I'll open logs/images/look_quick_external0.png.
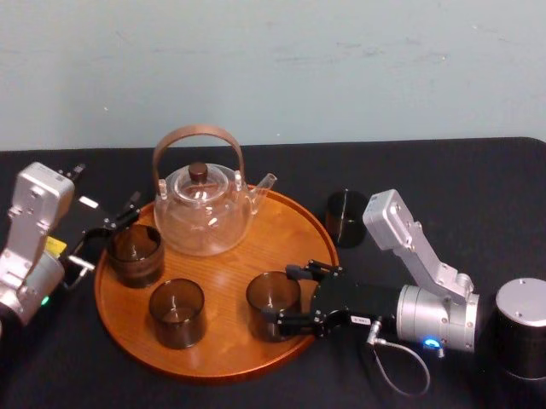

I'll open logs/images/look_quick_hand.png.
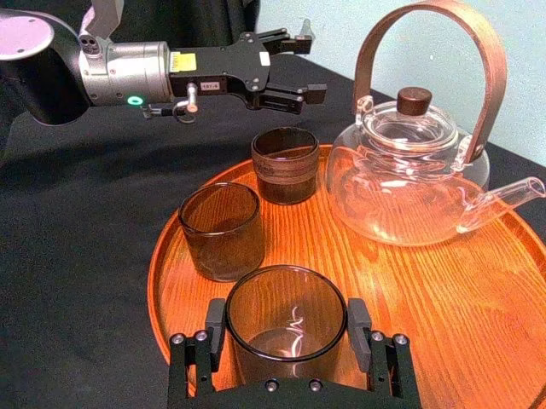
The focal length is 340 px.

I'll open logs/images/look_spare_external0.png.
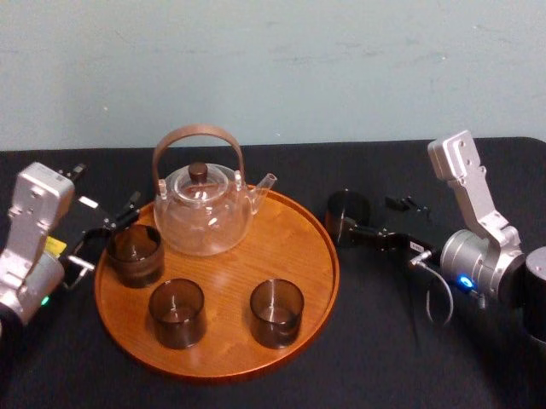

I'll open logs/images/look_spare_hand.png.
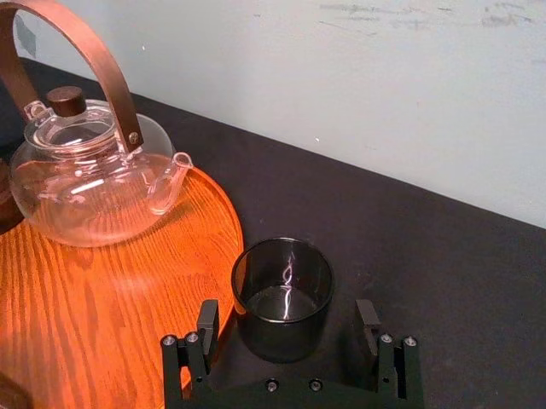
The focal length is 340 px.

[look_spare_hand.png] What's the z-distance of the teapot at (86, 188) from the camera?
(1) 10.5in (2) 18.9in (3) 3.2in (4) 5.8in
1
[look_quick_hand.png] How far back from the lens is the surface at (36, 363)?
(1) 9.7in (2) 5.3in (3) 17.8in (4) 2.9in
1
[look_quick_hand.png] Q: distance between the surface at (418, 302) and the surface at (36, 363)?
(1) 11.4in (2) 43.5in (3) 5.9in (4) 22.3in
1
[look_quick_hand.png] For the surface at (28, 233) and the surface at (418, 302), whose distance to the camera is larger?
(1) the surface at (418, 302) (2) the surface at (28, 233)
2
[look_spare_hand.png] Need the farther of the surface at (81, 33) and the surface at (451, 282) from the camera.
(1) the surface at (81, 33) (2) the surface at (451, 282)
2
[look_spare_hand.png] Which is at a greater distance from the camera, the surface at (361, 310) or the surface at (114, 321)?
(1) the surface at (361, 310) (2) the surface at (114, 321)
2
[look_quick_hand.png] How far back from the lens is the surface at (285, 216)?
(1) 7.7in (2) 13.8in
2
